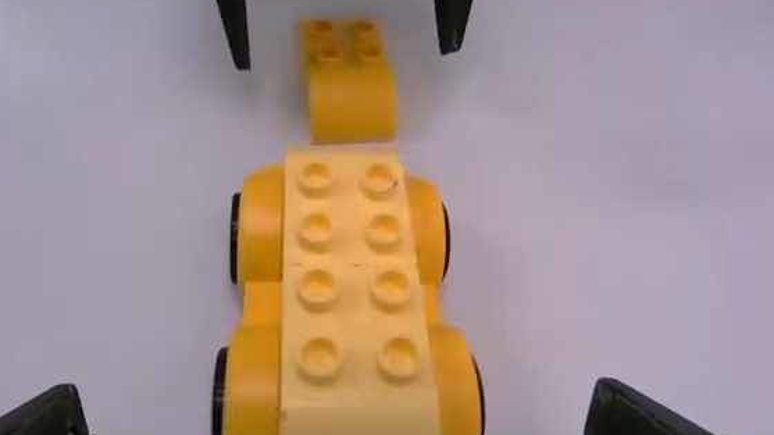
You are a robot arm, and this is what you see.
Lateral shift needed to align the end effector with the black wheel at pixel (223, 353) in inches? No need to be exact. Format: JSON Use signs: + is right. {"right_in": -1}
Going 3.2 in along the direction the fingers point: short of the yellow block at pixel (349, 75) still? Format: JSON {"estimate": true}
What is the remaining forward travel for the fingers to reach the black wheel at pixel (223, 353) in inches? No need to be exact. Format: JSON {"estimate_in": 1}
